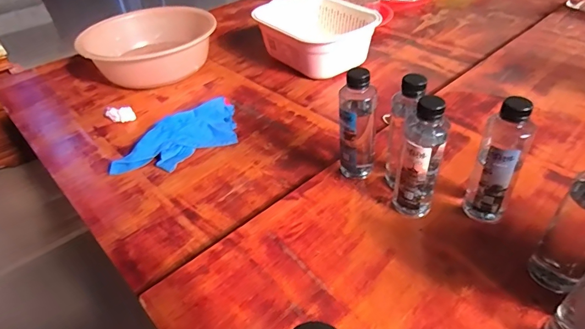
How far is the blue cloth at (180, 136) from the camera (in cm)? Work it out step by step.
Edge pixels: (108, 170), (233, 115)
True span ~ 26.2 cm
Span in pixels = sqrt((233 - 108)**2 + (170 - 115)**2) = 137 px
Focal length ~ 390 px
Distance = focal length * true span / span in pixels = 390 * 26.2 / 137 = 74.6 cm
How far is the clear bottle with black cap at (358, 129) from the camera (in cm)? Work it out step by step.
Edge pixels: (357, 67), (357, 178)
True span ~ 16.8 cm
Span in pixels = 178 - 67 = 111 px
Distance = focal length * true span / span in pixels = 390 * 16.8 / 111 = 59.0 cm
